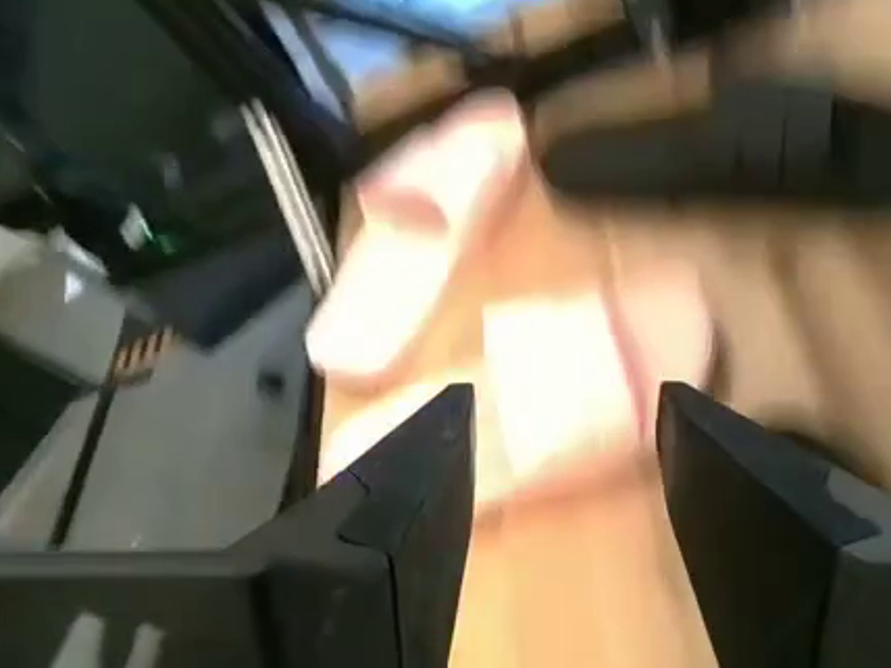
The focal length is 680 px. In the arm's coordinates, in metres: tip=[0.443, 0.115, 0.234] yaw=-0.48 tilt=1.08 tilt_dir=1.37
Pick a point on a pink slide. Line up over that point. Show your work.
Pink slide: pixel (440, 188)
Where the gripper would land: (800, 659)
Error right in the image: about -0.168 m
Error up in the image: about 0.312 m
Image right, in the arm's axes = (cos(yaw), sin(yaw)) = (cos(-0.48), sin(-0.48)) = (0.887, -0.462)
Image up, in the arm's axes = (-sin(yaw), cos(yaw)) = (0.462, 0.887)
Move = error right * image right + error up * image up = -0.168 * (0.887, -0.462) + 0.312 * (0.462, 0.887) = (-0.005, 0.354) m
Target = tip + move = (0.443, 0.115) + (-0.005, 0.354) = (0.438, 0.469) m
Distance to move = sqrt((-0.005)^2 + 0.354^2) = 0.354 m
Lined up before moving (within 0.02 m)? 0.354 >= 0.02, so no
